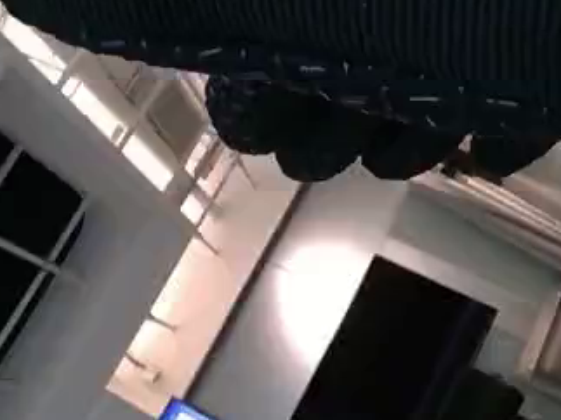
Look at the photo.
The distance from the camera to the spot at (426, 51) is 7.6 centimeters.
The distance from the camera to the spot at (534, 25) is 7.0 centimeters.
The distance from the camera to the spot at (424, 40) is 7.6 centimeters.
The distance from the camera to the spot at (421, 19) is 7.5 centimeters.
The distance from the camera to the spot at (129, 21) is 9.0 centimeters.
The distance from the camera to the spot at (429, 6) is 7.4 centimeters.
